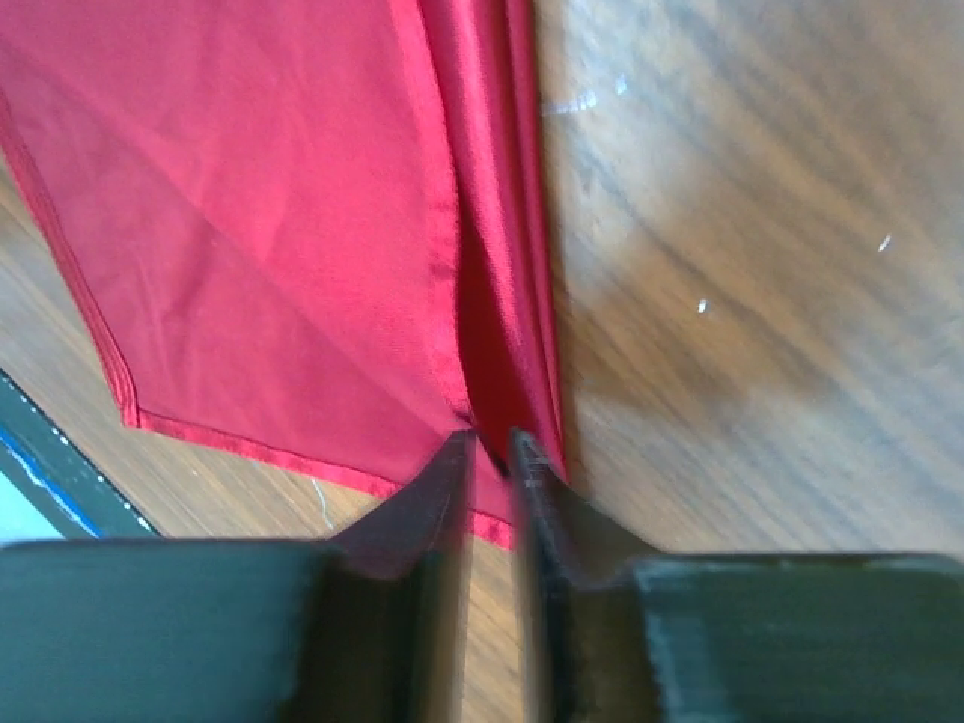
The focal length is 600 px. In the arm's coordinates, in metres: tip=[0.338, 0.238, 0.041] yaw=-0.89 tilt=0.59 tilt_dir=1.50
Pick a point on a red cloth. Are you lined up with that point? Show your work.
Red cloth: at (282, 195)
Going straight down, the gripper lands at: (515, 411)
Offset right in the image ≈ -0.087 m
Offset up in the image ≈ 0.048 m
Image right, in the arm's axes = (cos(yaw), sin(yaw)) = (cos(-0.89), sin(-0.89)) = (0.629, -0.777)
Image up, in the arm's axes = (-sin(yaw), cos(yaw)) = (0.777, 0.629)
Move = offset right × image right + offset up × image up = -0.087 × (0.629, -0.777) + 0.048 × (0.777, 0.629) = (-0.017, 0.098) m
Goal = tip + move = (0.338, 0.238) + (-0.017, 0.098) = (0.321, 0.336) m
Length of the move = √((-0.017)² + 0.098²) = 0.099 m
Lined up (within 0.02 m)? 0.099 ≥ 0.02, so no
